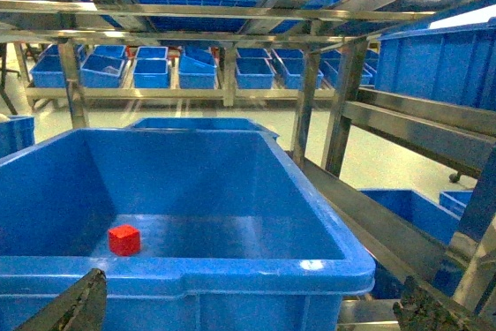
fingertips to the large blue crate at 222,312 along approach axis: 80mm
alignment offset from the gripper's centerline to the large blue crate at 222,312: left: 9mm, down: 97mm
